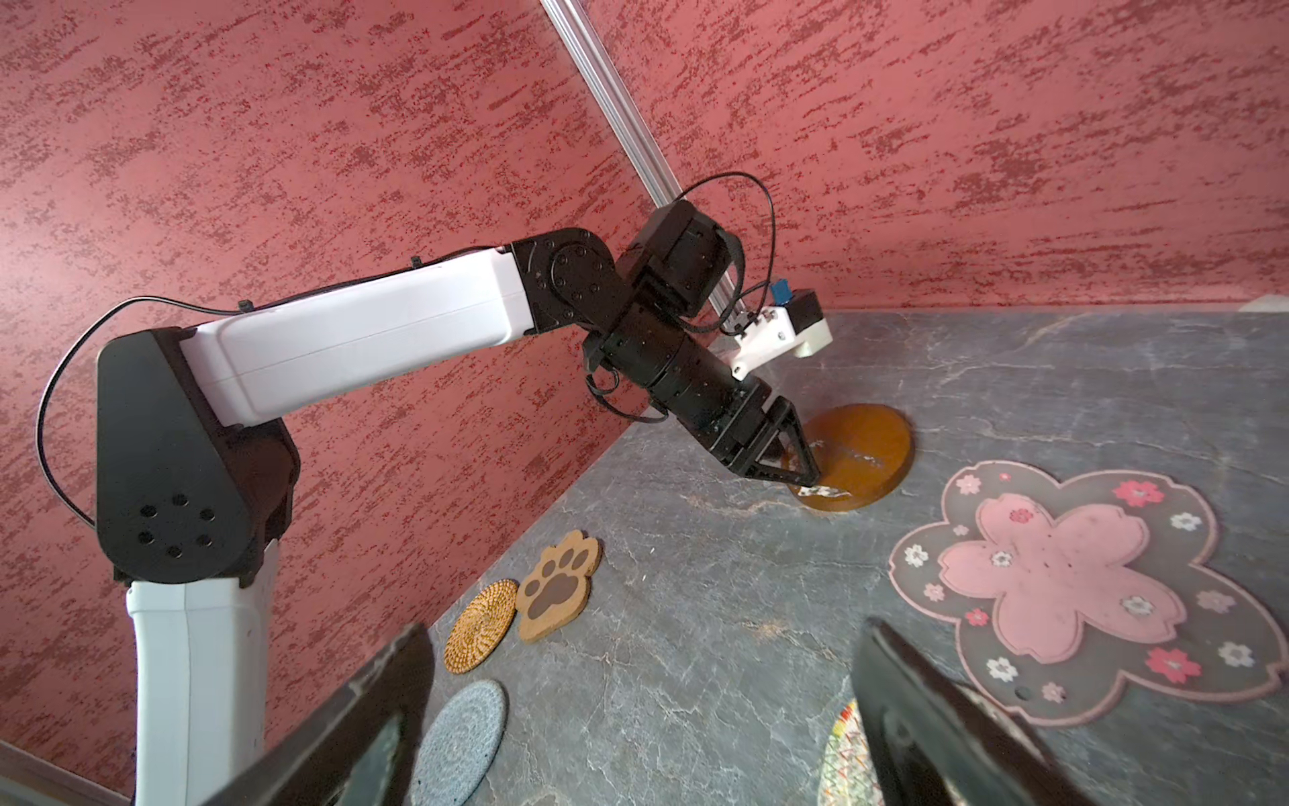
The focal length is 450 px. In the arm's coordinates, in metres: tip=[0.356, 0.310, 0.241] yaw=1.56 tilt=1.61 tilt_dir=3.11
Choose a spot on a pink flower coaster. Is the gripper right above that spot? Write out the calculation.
Pink flower coaster: at (1071, 583)
Going straight down, the gripper lands: below the image
Gap right in the image ≈ 0.142 m
Gap up in the image ≈ 0.117 m
Image right, in the arm's axes = (cos(yaw), sin(yaw)) = (cos(1.56), sin(1.56)) = (0.011, 1.000)
Image up, in the arm's axes = (-sin(yaw), cos(yaw)) = (-1.000, 0.011)
Move = gap right * image right + gap up * image up = 0.142 * (0.011, 1.000) + 0.117 * (-1.000, 0.011) = (-0.115, 0.143) m
Goal = tip + move = (0.356, 0.310) + (-0.115, 0.143) = (0.241, 0.453) m
Distance to move = sqrt((-0.115)^2 + 0.143^2) = 0.184 m
Lined up (within 0.02 m)? 0.184 >= 0.02, so no
